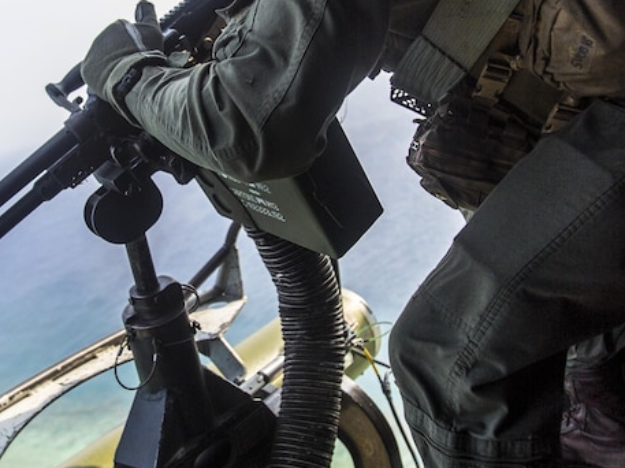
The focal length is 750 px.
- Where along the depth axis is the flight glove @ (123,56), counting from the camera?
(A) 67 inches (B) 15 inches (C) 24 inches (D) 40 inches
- D
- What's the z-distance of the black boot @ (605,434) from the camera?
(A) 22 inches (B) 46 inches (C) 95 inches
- B
